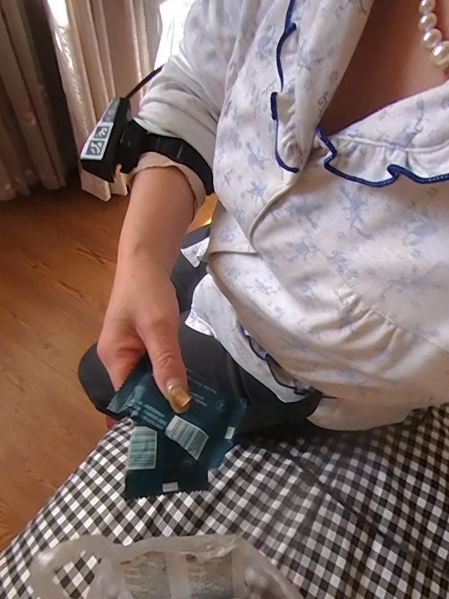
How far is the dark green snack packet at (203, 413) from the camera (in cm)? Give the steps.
Opposite edges: (125, 382), (233, 445)
Actual size ≈ 8.6 cm
Size in the image = √((233 - 125)² + (445 - 382)²) = 125 px
Focal length ≈ 360 px
Depth = focal length × actual size / size in the image = 360 × 8.6 / 125 = 24.8 cm
